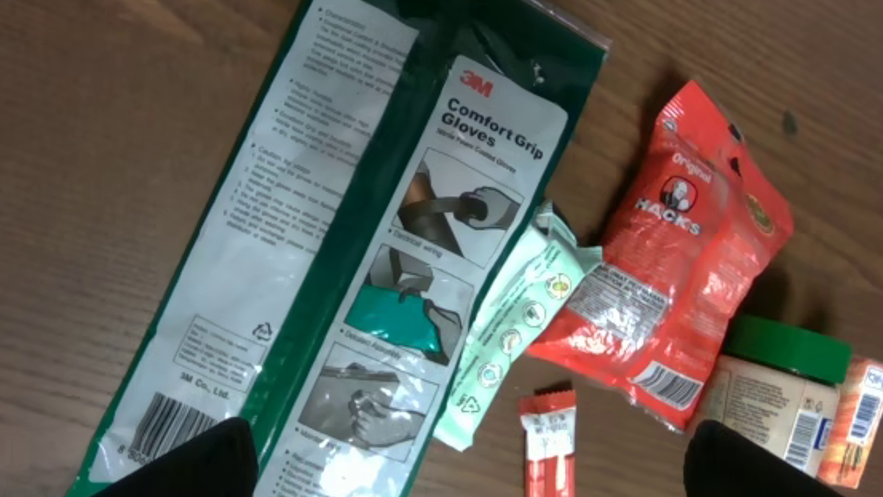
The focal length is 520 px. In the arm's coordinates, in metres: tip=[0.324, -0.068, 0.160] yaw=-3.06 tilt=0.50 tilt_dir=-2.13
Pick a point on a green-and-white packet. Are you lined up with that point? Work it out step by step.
Green-and-white packet: pixel (546, 266)
Going straight down, the gripper lands at: (365, 324)
Gap right in the picture: about 0.088 m
Gap up in the picture: about 0.025 m
Picture right, in the arm's axes = (cos(yaw), sin(yaw)) = (cos(-3.06), sin(-3.06)) = (-0.997, -0.082)
Picture up, in the arm's axes = (-sin(yaw), cos(yaw)) = (0.082, -0.997)
Move = gap right * picture right + gap up * picture up = 0.088 * (-0.997, -0.082) + 0.025 * (0.082, -0.997) = (-0.086, -0.032) m
Goal = tip + move = (0.324, -0.068) + (-0.086, -0.032) = (0.238, -0.100) m
Length of the move = sqrt((-0.086)^2 + (-0.032)^2) = 0.092 m
Lined up (within 0.02 m)? 0.092 >= 0.02, so no
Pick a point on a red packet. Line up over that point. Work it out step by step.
Red packet: pixel (546, 409)
Going straight down, the gripper lands at: (365, 324)
Gap right in the picture: about 0.102 m
Gap up in the picture: about -0.055 m
Picture right, in the arm's axes = (cos(yaw), sin(yaw)) = (cos(-3.06), sin(-3.06)) = (-0.997, -0.082)
Picture up, in the arm's axes = (-sin(yaw), cos(yaw)) = (0.082, -0.997)
Move = gap right * picture right + gap up * picture up = 0.102 * (-0.997, -0.082) + (-0.055) * (0.082, -0.997) = (-0.106, 0.046) m
Goal = tip + move = (0.324, -0.068) + (-0.106, 0.046) = (0.218, -0.022) m
Length of the move = sqrt((-0.106)^2 + 0.046^2) = 0.116 m
Already lined up (within 0.02 m)? 0.116 >= 0.02, so no
